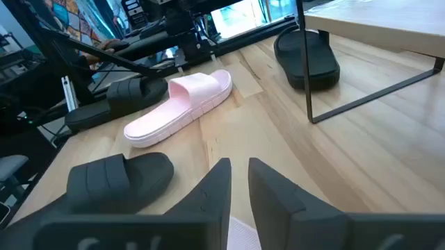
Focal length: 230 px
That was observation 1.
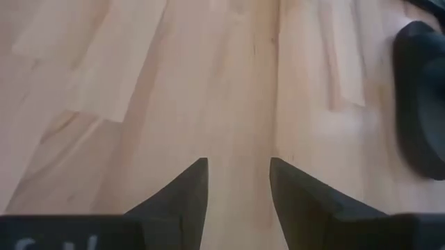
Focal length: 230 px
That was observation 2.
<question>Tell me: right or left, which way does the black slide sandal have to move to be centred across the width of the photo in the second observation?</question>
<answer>Left.</answer>
